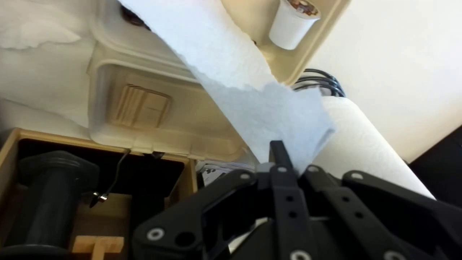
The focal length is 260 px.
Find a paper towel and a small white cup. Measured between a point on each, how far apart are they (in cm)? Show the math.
Paper towel: pixel (358, 150), depth ≈ 29.6 cm
Small white cup: pixel (292, 24), depth ≈ 29.4 cm
Offset in the image plane ≈ 15.9 cm
Depth offset = 29.6 - 29.4 = 0.2 cm
Distance = sqrt(offset in the image plane^2 + depth offset^2) = sqrt(15.9^2 + 0.2^2) = 15.9 cm
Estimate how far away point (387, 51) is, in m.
0.398
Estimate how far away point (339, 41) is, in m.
0.372
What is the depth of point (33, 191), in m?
0.330
